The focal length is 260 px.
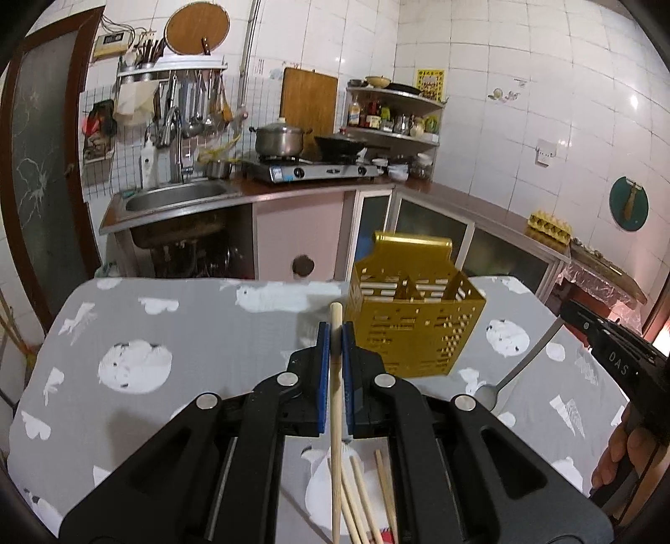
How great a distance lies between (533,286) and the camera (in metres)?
1.048

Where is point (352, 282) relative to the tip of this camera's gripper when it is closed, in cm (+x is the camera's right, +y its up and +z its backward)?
(2.1, 1.6, -17.1)

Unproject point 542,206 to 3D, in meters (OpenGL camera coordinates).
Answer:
(1.396, 0.404, -1.293)

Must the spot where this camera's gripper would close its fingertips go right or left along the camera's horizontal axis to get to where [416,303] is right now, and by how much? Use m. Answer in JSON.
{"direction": "right", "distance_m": 0.083}

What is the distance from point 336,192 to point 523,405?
1.242 m

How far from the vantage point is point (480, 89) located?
1.330 meters

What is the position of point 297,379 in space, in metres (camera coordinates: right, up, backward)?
(-0.011, -0.033, -0.071)

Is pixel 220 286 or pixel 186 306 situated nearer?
pixel 186 306

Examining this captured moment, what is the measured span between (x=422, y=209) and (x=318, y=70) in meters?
1.191

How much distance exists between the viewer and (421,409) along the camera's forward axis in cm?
6.1

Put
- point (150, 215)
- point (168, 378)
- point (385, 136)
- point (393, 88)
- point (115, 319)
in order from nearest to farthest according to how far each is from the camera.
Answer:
point (168, 378)
point (115, 319)
point (150, 215)
point (393, 88)
point (385, 136)

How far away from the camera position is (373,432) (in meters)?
0.062

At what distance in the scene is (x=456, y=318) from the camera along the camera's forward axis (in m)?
0.270

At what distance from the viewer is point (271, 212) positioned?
109.4 cm

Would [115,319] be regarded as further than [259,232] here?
No

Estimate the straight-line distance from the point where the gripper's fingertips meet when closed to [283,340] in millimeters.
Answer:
240

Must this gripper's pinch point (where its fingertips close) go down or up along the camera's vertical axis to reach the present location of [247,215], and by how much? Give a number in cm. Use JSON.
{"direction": "up", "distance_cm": 25.1}

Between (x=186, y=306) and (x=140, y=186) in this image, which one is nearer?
(x=186, y=306)

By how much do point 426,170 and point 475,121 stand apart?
1.874 ft

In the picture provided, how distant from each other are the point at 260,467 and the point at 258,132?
1340 millimetres

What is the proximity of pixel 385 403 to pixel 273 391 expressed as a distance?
3.3 centimetres

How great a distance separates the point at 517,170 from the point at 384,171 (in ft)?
3.253

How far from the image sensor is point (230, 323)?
0.359 m

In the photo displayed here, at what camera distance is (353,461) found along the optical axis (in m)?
0.209

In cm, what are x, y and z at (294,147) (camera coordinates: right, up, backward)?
(-20.1, 58.9, -117.2)

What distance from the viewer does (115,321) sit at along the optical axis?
0.299 metres

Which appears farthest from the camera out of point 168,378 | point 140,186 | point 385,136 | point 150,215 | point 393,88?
point 385,136
